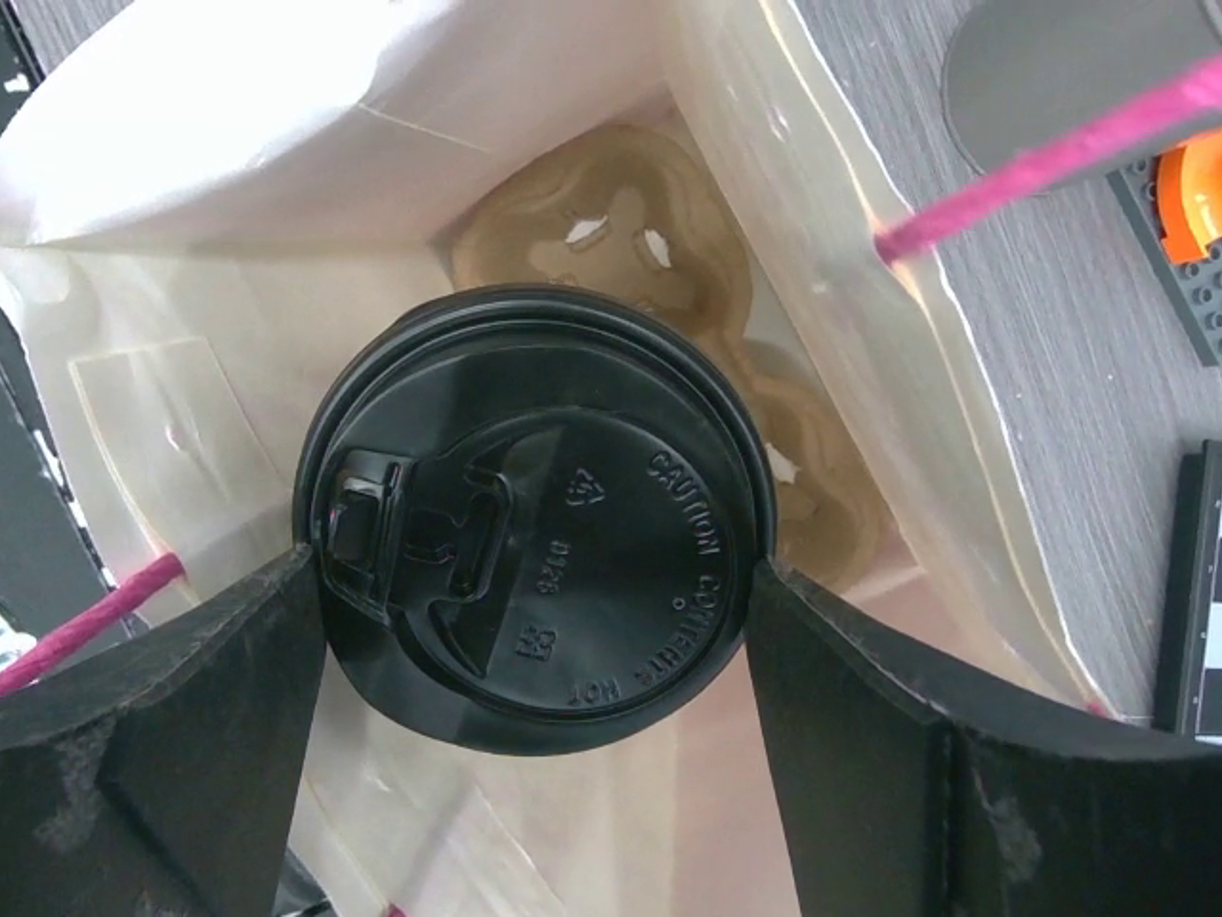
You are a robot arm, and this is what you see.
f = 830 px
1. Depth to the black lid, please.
Roughly 14.1 centimetres
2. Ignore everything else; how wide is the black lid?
Roughly 7.7 centimetres
